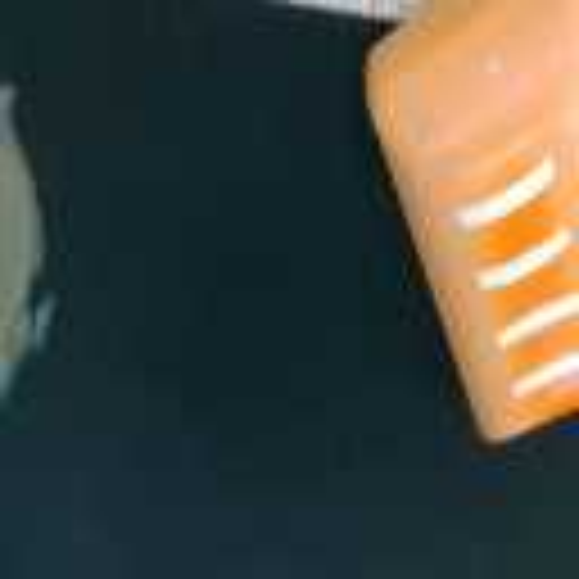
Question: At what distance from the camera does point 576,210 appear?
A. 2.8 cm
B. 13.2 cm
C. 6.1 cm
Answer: B

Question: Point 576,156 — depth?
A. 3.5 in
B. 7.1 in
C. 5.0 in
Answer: C

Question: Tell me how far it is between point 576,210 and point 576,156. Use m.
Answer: 0.011 m

